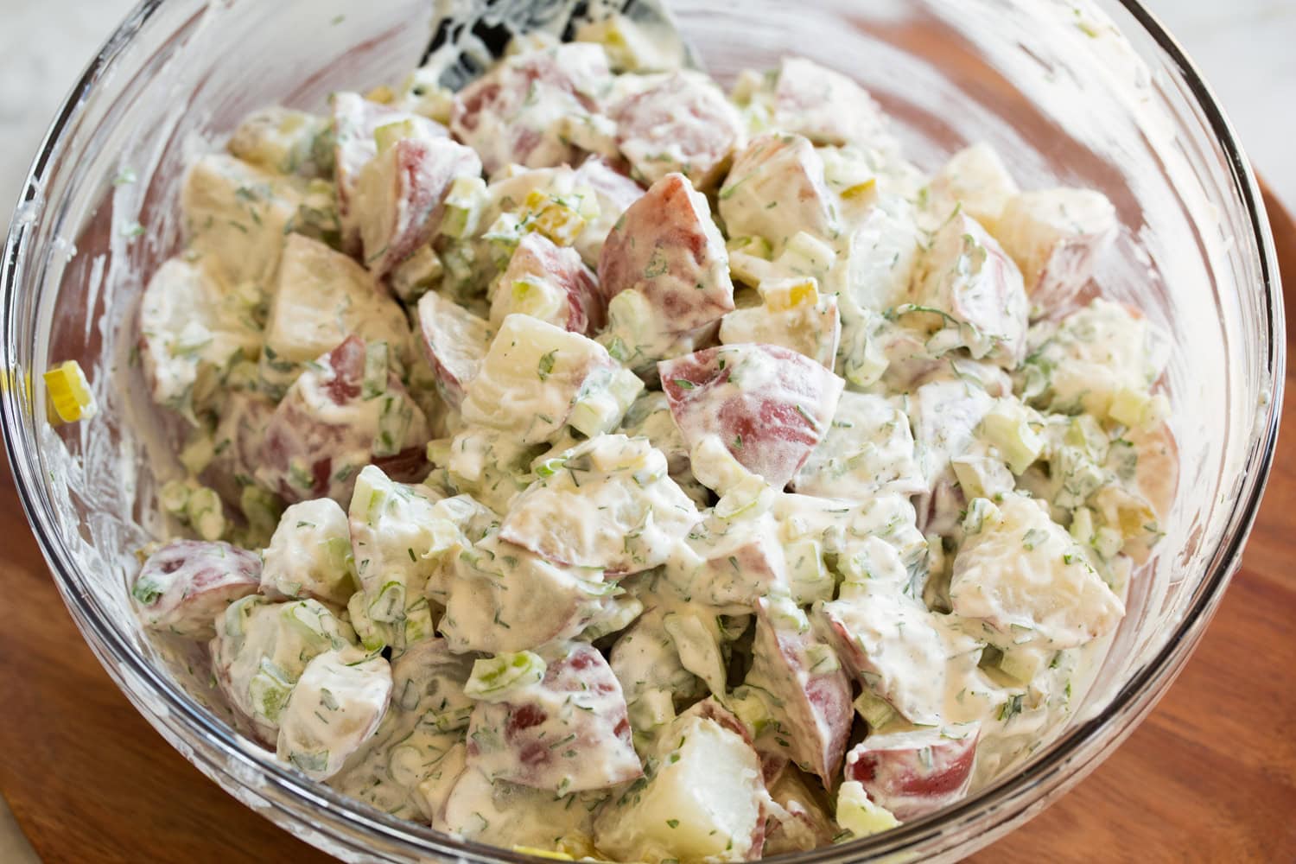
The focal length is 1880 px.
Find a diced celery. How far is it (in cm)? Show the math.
Location: (503, 675)
Edges: (464, 689), (543, 662)
Size in the image = sqrt((543 - 464)^2 + (689 - 662)^2) = 83 px
Physical size: about 1.5 cm
Depth = focal length * physical size / size in the image = 1880 * 1.5 / 83 = 34.0 cm
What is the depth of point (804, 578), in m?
0.356
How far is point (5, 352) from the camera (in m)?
0.391
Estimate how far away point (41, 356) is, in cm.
41.4
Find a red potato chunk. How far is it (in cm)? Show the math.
Location: (603, 508)
Edges: (505, 518), (691, 500)
Size in the image = sqrt((691 - 505)^2 + (518 - 500)^2) = 187 px
Physical size: about 3.5 cm
Depth = focal length * physical size / size in the image = 1880 * 3.5 / 187 = 35.2 cm
